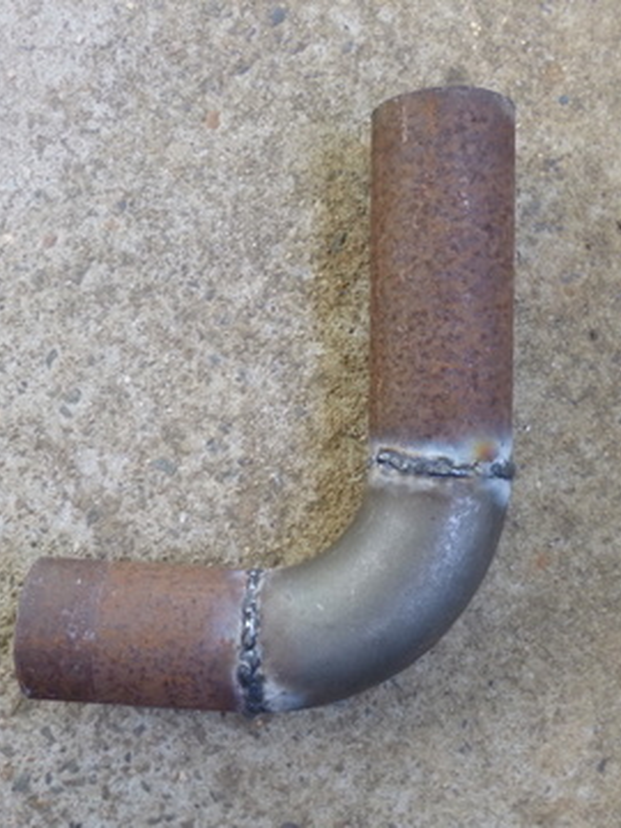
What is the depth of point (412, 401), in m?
0.30
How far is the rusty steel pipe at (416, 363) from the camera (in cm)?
33.2
